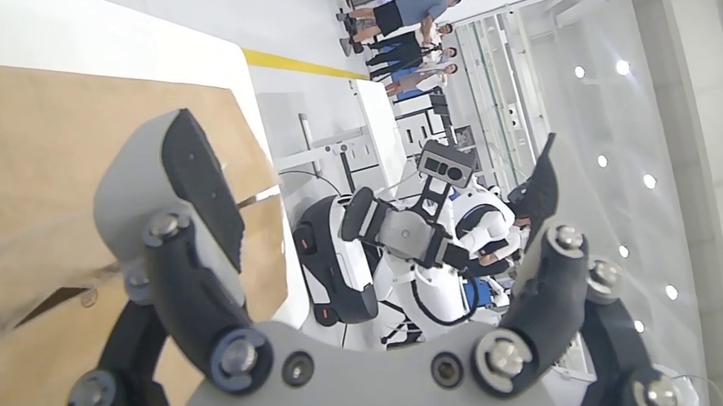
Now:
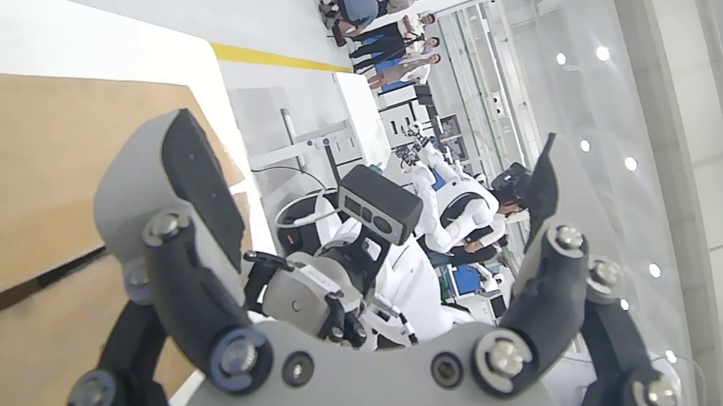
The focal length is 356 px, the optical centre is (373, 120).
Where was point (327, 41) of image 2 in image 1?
[345, 48]
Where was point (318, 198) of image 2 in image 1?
[333, 203]
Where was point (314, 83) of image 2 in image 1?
[331, 90]
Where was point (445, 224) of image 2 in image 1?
[459, 235]
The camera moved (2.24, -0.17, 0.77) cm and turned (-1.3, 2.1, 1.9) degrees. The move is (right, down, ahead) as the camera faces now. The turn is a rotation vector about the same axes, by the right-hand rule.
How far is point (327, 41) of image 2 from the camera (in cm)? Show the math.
Same point in image 1: (345, 48)
Lens distortion: small
Corrected for the turn = (345, 48) rotated by (1.3, -2.1, -1.9) degrees = (329, 40)
Shift in x = 329 − 327 = 2 px, too small to triangulate
Depth ≈ 465.2 cm
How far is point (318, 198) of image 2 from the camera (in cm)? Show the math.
Same point in image 1: (333, 203)
Lens distortion: small
Corrected for the turn = (333, 203) rotated by (1.3, -2.1, -1.9) degrees = (323, 196)
Shift in x = 323 − 318 = 5 px, too small to triangulate
Depth ≈ 202.8 cm
